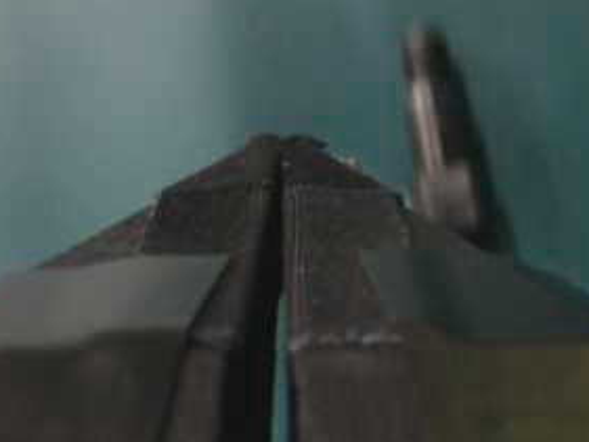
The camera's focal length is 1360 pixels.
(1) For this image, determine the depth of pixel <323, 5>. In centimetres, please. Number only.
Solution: 34.7
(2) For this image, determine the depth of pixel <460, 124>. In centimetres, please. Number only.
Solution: 32.7
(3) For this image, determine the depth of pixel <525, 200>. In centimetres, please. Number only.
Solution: 32.5
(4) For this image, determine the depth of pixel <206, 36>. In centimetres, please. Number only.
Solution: 34.9
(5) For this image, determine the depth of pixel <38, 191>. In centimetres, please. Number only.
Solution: 34.3
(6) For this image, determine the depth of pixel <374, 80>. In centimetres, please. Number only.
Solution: 33.9
